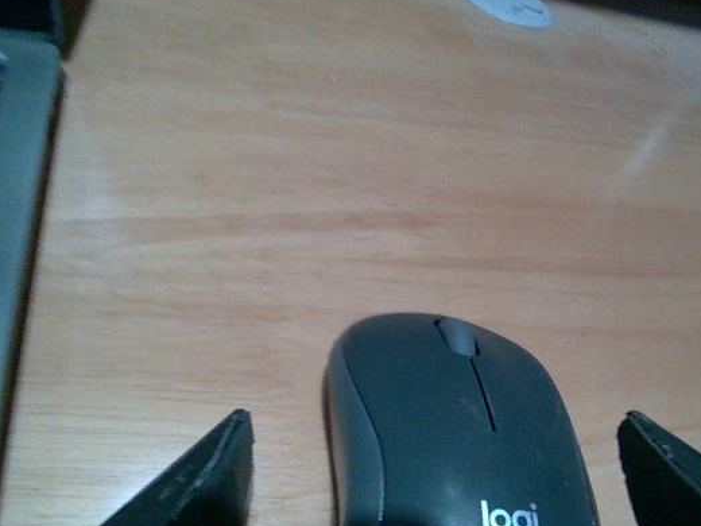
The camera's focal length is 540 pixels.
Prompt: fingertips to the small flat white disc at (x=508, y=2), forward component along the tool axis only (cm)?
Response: about 38.0 cm

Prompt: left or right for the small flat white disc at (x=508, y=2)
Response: right

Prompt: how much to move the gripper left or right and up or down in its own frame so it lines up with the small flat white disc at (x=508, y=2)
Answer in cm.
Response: right 8.0 cm, up 7.0 cm

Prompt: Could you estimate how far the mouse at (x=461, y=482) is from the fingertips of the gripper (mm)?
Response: about 15 mm

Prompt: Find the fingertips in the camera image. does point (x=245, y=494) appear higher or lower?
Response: lower

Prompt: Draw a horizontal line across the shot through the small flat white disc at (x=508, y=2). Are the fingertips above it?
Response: no

